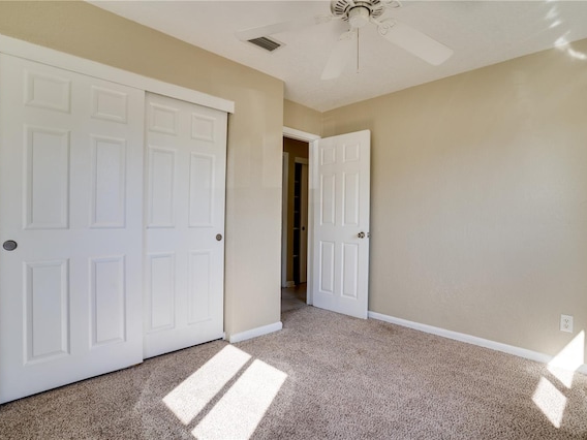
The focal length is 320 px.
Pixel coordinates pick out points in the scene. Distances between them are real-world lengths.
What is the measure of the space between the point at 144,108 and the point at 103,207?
761mm

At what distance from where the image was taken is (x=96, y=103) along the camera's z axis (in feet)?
7.16

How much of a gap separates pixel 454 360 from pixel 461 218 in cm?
124

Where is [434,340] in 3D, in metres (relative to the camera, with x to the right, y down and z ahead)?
(1.30, 1.11, 2.88)

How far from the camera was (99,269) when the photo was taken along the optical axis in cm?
221

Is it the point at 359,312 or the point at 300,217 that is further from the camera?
the point at 300,217

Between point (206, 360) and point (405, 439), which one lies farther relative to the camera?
point (206, 360)

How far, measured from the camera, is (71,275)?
211cm

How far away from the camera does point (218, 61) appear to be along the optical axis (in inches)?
107

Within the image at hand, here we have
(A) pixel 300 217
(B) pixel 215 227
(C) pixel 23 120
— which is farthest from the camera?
(A) pixel 300 217

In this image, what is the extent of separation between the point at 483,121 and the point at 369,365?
228 centimetres

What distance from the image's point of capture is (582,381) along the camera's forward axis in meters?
2.13

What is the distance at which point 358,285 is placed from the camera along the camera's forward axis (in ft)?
11.7

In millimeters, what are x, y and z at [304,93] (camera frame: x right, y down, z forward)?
(124, -1376, 3472)

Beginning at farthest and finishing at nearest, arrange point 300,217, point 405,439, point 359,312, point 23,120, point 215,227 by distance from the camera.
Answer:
point 300,217 → point 359,312 → point 215,227 → point 23,120 → point 405,439

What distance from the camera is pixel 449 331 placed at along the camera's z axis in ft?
9.67

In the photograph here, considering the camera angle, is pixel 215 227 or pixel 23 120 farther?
pixel 215 227

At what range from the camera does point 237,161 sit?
286 cm

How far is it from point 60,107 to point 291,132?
2223 mm

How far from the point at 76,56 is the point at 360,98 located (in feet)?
8.63

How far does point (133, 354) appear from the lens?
2363 mm

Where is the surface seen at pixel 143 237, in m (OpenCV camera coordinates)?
(-1.10, 0.13, 2.41)

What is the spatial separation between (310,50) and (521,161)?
194 centimetres
